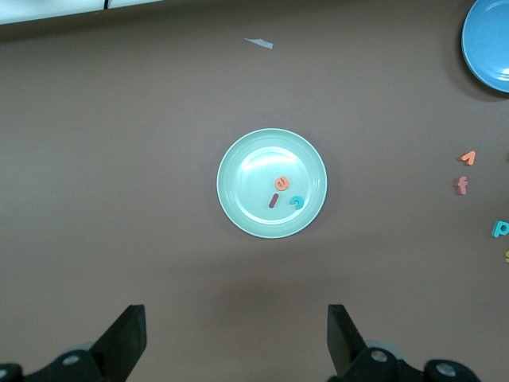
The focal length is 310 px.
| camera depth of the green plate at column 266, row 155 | 56.9 centimeters. |
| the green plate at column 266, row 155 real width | 19.7 centimeters. |
